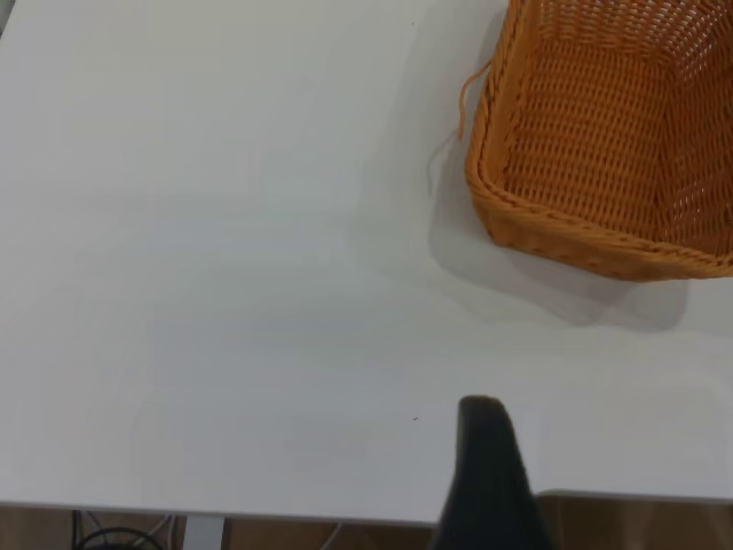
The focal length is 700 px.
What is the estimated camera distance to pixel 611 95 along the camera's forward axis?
2.021 ft

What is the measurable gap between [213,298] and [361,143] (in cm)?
18.2

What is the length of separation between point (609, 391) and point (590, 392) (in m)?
0.014

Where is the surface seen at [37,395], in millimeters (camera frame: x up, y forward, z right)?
(-73, 461, -219)

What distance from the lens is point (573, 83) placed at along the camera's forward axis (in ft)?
2.030

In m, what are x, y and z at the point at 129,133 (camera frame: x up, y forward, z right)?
(0.120, 0.564, -0.195)

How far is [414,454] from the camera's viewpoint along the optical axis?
18.29 inches

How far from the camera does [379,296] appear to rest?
0.520 meters

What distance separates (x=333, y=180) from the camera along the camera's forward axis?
56.3cm

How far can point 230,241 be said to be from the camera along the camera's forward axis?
1.735 ft

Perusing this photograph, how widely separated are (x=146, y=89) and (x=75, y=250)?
15.8 centimetres

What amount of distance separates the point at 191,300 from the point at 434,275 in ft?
0.590

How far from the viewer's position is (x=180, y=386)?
0.473 m

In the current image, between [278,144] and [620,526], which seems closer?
[278,144]

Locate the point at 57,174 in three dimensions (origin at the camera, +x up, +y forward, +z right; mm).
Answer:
(83, 541, -241)

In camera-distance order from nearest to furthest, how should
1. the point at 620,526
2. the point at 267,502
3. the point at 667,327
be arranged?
1. the point at 267,502
2. the point at 667,327
3. the point at 620,526

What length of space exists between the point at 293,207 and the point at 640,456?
12.13 inches

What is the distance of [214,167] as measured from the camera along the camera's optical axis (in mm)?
557

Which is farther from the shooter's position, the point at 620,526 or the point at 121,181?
the point at 620,526

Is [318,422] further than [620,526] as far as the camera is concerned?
No

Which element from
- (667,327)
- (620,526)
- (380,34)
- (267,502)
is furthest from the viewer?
(620,526)

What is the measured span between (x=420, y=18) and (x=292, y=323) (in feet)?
1.084

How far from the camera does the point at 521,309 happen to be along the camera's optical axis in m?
0.526
